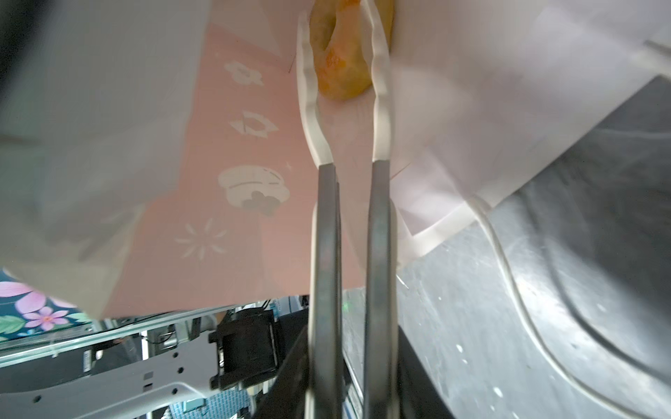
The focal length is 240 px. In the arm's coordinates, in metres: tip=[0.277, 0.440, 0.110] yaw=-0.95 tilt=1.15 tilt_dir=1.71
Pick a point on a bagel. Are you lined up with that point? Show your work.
Bagel: pixel (341, 67)
Spot straight below the gripper: (492, 291)
Error right in the image ≈ -0.077 m
Error up in the image ≈ 0.141 m
Image right, in the arm's axes = (cos(yaw), sin(yaw)) = (cos(-0.95), sin(-0.95)) = (0.582, -0.813)
Image up, in the arm's axes = (-sin(yaw), cos(yaw)) = (0.813, 0.582)
Move = error right × image right + error up × image up = -0.077 × (0.582, -0.813) + 0.141 × (0.813, 0.582) = (0.070, 0.145) m
Target = tip + move = (0.277, 0.440) + (0.070, 0.145) = (0.347, 0.585) m
Distance to move = √(0.070² + 0.145²) = 0.161 m
Lined up (within 0.02 m)? 0.161 ≥ 0.02, so no
